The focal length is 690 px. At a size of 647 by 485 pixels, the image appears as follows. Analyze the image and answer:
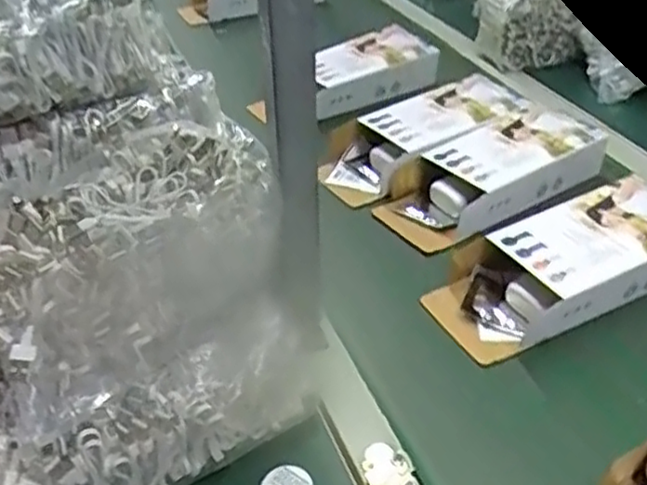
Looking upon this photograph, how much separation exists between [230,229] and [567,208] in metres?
0.33

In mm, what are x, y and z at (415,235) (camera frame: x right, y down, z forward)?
(92, -7, 696)

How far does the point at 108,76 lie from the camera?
20.95 inches

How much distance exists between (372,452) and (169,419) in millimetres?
149

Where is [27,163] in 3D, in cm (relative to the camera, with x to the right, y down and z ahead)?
(-22.0, -5.8, 51.3)

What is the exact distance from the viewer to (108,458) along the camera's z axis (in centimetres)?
42.2

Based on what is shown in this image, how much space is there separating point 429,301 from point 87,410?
12.47 inches

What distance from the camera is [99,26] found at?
508mm

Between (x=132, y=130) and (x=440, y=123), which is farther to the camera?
(x=440, y=123)

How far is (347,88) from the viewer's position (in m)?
0.89

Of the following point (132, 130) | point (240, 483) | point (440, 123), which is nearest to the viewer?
point (240, 483)

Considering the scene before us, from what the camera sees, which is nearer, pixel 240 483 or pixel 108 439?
pixel 108 439

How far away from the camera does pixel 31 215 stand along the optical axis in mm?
446

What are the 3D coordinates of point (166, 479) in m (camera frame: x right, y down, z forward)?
(-0.103, 0.156, 0.455)

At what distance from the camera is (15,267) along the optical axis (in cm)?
43.1

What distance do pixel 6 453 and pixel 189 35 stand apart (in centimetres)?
93.7

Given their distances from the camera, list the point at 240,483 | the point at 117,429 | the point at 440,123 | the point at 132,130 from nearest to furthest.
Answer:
the point at 117,429 → the point at 240,483 → the point at 132,130 → the point at 440,123

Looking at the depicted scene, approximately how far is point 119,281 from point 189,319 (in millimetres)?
50

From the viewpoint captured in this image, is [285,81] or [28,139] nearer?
[285,81]

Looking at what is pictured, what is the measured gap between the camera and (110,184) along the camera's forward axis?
0.49 m

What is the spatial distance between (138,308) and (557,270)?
34.0cm

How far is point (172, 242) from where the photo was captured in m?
0.45

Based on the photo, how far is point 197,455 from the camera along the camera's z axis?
1.491ft
